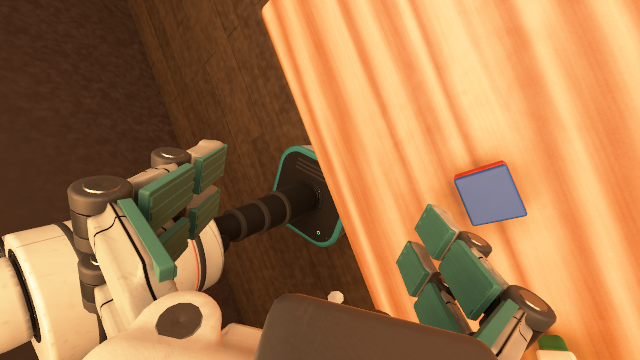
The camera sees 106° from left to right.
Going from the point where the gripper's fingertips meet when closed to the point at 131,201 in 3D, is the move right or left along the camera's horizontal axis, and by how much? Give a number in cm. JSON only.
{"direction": "left", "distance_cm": 5.6}

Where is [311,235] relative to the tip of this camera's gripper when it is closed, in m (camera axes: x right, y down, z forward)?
(-0.045, 0.277, 1.144)

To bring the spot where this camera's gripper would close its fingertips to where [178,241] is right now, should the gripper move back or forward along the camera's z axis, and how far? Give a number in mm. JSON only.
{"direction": "back", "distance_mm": 39}

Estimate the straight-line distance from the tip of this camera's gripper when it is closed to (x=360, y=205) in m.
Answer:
0.253

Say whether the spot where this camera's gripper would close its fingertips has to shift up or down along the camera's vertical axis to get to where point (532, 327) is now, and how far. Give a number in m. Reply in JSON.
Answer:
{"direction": "down", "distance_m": 0.031}

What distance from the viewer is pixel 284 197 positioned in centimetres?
102.5

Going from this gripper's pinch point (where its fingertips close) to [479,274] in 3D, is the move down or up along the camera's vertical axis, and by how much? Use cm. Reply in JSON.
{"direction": "down", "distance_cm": 2.0}

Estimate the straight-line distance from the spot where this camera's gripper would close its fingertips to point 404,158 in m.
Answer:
0.234

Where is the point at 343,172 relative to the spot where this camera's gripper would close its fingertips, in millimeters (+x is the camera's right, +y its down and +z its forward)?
(39, -30, 250)

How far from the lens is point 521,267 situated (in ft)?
0.961

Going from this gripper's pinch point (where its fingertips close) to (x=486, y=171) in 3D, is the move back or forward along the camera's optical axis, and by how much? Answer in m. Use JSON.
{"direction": "forward", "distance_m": 0.114}

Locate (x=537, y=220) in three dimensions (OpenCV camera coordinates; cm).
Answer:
(24.8, 4.6, 27.8)

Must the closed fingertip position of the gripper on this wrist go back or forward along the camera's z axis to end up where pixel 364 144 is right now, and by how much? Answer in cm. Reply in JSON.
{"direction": "forward", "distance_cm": 22.3}

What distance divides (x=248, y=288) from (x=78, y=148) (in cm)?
155.1

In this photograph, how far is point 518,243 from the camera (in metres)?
0.291

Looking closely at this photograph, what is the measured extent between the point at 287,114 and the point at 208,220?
142.5 cm

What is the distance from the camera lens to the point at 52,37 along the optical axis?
5.630ft

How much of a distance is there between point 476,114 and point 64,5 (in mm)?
2903

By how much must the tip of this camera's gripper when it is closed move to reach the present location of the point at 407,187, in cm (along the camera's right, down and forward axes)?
(12.6, -0.7, 20.0)

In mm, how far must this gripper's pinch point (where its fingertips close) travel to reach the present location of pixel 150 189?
90
